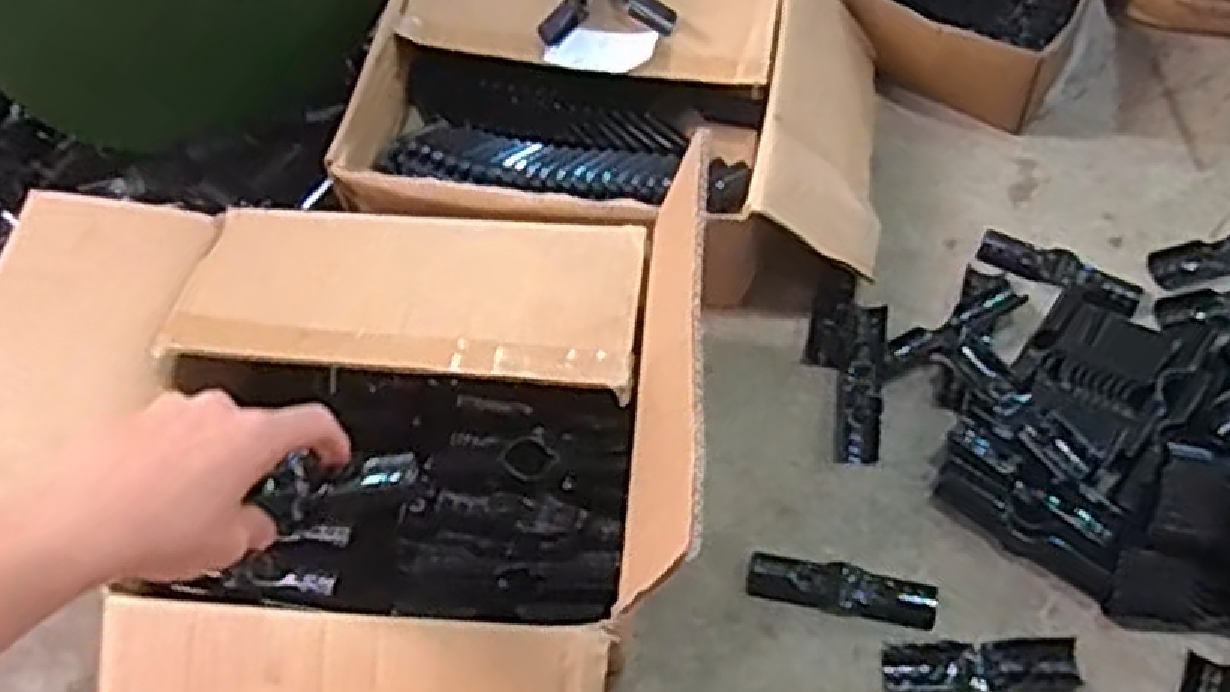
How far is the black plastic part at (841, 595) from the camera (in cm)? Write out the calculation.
Opposite edges: (746, 571), (937, 610)
True size ~ 13.7 cm
Apparent size = sqrt((937 - 746)**2 + (610 - 571)**2) = 195 px
Focal length ~ 1120 px
Depth = focal length * true size / apparent size = 1120 * 13.7 / 195 = 78.7 cm
